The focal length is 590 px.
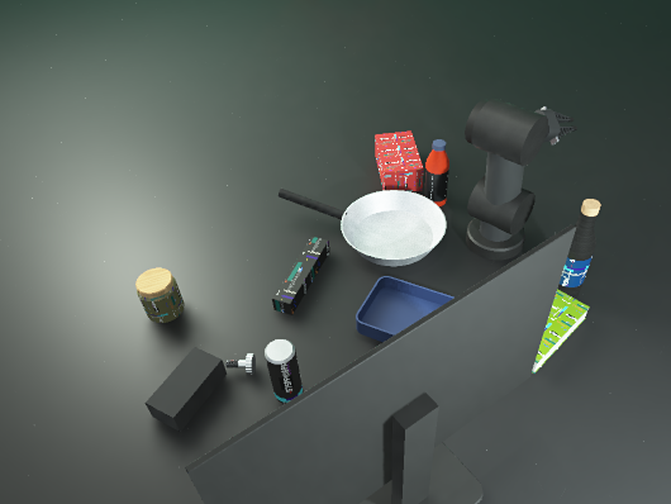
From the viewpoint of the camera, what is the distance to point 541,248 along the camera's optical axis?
71.5 centimetres

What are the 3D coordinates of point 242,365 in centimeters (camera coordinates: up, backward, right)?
(-21.6, -110.9, -17.7)

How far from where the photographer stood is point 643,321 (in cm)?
115.3

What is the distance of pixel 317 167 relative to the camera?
1.59m

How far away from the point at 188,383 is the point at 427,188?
2.376 ft

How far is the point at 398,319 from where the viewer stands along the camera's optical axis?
1192 mm

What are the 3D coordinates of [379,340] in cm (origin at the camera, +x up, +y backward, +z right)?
(-17.5, -115.7, 8.7)

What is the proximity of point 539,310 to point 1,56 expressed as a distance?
223.3cm

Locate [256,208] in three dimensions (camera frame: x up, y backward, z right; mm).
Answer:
(109, -1485, -200)

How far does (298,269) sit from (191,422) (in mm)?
390

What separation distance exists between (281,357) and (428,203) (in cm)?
59.6

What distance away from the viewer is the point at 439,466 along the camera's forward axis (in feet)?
3.13

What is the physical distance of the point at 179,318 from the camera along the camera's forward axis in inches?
48.66

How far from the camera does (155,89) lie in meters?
1.97

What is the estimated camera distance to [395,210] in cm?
143.7

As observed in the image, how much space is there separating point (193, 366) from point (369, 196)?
0.59m

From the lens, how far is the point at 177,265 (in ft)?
4.44
